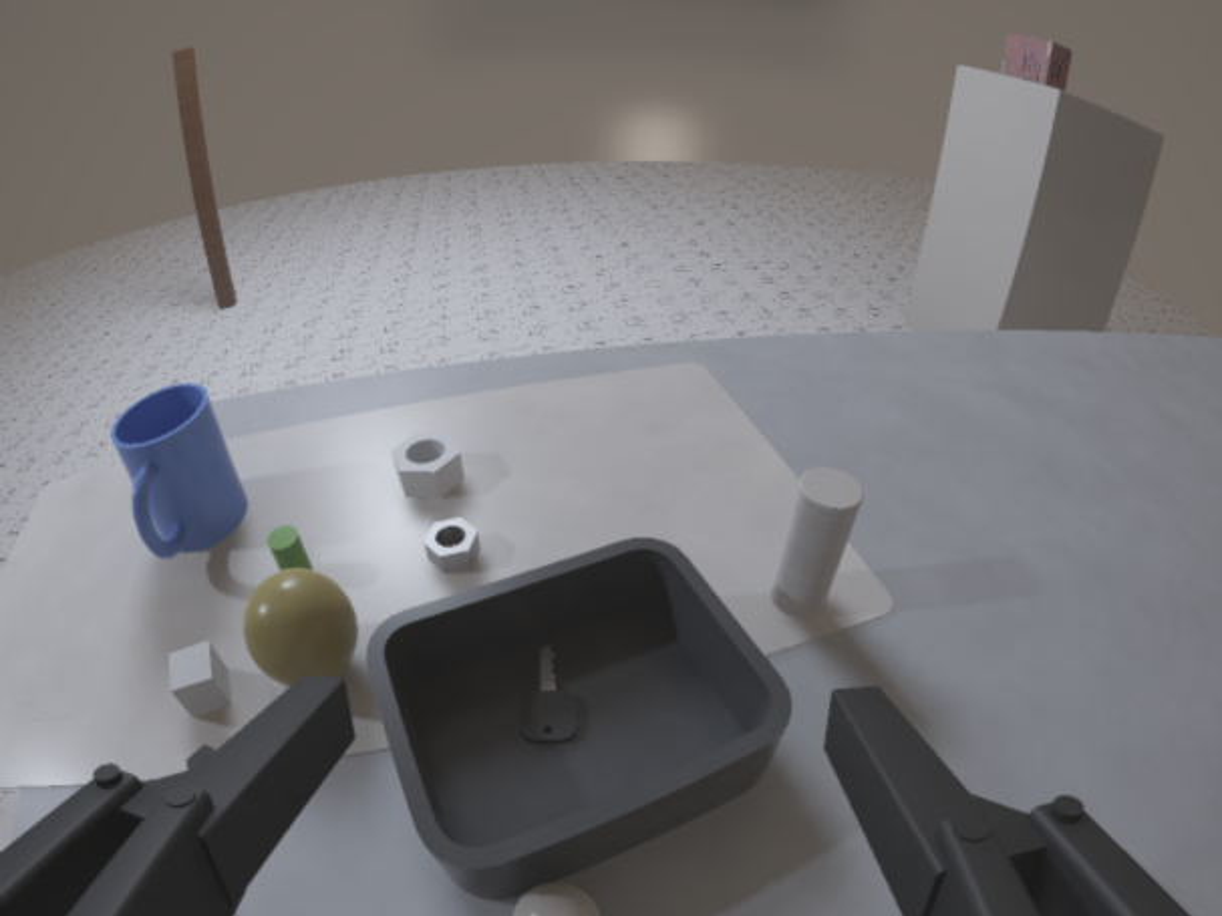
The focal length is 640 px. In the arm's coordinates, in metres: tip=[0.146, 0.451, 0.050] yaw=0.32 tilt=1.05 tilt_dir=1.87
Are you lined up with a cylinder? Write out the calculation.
Cylinder: pixel (816, 540)
Spot straight below the gripper: (595, 903)
Gap right in the picture ≈ 0.092 m
Gap up in the picture ≈ 0.141 m
Picture right, in the arm's axes = (cos(yaw), sin(yaw)) = (cos(0.32), sin(0.32)) = (0.949, 0.315)
Picture up, in the arm's axes = (-sin(yaw), cos(yaw)) = (-0.315, 0.949)
Move = gap right × picture right + gap up × picture up = 0.092 × (0.949, 0.315) + 0.141 × (-0.315, 0.949) = (0.043, 0.163) m
Target = tip + move = (0.146, 0.451) + (0.043, 0.163) = (0.189, 0.614) m
Distance to move = √(0.043² + 0.163²) = 0.169 m
Lined up (within 0.02 m)? 0.169 ≥ 0.02, so no
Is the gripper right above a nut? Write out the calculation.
Nut: pixel (451, 536)
Spot straight below the gripper: (595, 903)
Gap right in the picture ≈ -0.086 m
Gap up in the picture ≈ 0.185 m
Picture right, in the arm's axes = (cos(yaw), sin(yaw)) = (cos(0.32), sin(0.32)) = (0.949, 0.315)
Picture up, in the arm's axes = (-sin(yaw), cos(yaw)) = (-0.315, 0.949)
Move = gap right × picture right + gap up × picture up = -0.086 × (0.949, 0.315) + 0.185 × (-0.315, 0.949) = (-0.140, 0.148) m
Target = tip + move = (0.146, 0.451) + (-0.140, 0.148) = (0.006, 0.599) m
Distance to move = √((-0.140)² + 0.148²) = 0.204 m
Lined up (within 0.02 m)? 0.204 ≥ 0.02, so no
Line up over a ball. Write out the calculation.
Ball: pixel (300, 627)
Spot straight below the gripper: (595, 903)
Gap right in the picture ≈ -0.124 m
Gap up in the picture ≈ 0.085 m
Picture right, in the arm's axes = (cos(yaw), sin(yaw)) = (cos(0.32), sin(0.32)) = (0.949, 0.315)
Picture up, in the arm's axes = (-sin(yaw), cos(yaw)) = (-0.315, 0.949)
Move = gap right × picture right + gap up × picture up = -0.124 × (0.949, 0.315) + 0.085 × (-0.315, 0.949) = (-0.144, 0.042) m
Target = tip + move = (0.146, 0.451) + (-0.144, 0.042) = (0.002, 0.493) m
Distance to move = √((-0.144)² + 0.042²) = 0.150 m
Lined up before moving (within 0.02 m)? 0.150 ≥ 0.02, so no
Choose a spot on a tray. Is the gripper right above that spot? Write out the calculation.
Tray: pixel (627, 687)
Spot straight below the gripper: (595, 903)
Gap right in the picture ≈ 0.010 m
Gap up in the picture ≈ 0.097 m
Picture right, in the arm's axes = (cos(yaw), sin(yaw)) = (cos(0.32), sin(0.32)) = (0.949, 0.315)
Picture up, in the arm's axes = (-sin(yaw), cos(yaw)) = (-0.315, 0.949)
Move = gap right × picture right + gap up × picture up = 0.010 × (0.949, 0.315) + 0.097 × (-0.315, 0.949) = (-0.021, 0.095) m
Target = tip + move = (0.146, 0.451) + (-0.021, 0.095) = (0.125, 0.546) m
Distance to move = √((-0.021)² + 0.095²) = 0.097 m
Lined up (within 0.02 m)? 0.097 ≥ 0.02, so no
